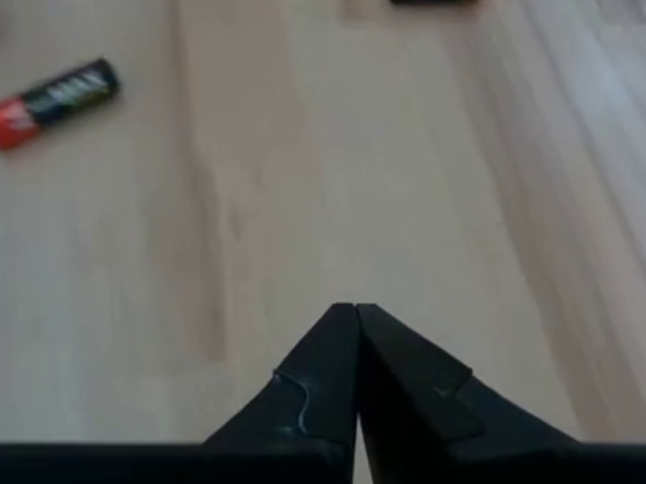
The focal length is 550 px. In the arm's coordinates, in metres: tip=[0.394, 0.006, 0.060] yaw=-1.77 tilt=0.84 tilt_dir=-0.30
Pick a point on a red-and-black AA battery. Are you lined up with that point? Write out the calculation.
Red-and-black AA battery: pixel (77, 91)
Where the gripper would land if lowered vertically: (307, 395)
Error right in the picture ≈ -0.085 m
Error up in the picture ≈ 0.100 m
Picture right, in the arm's axes = (cos(yaw), sin(yaw)) = (cos(-1.77), sin(-1.77)) = (-0.198, -0.980)
Picture up, in the arm's axes = (-sin(yaw), cos(yaw)) = (0.980, -0.198)
Move = error right × picture right + error up × picture up = -0.085 × (-0.198, -0.980) + 0.100 × (0.980, -0.198) = (0.115, 0.064) m
Target = tip + move = (0.394, 0.006) + (0.115, 0.064) = (0.509, 0.070) m
Length of the move = √(0.115² + 0.064²) = 0.132 m
Lined up (within 0.02 m)? 0.132 ≥ 0.02, so no
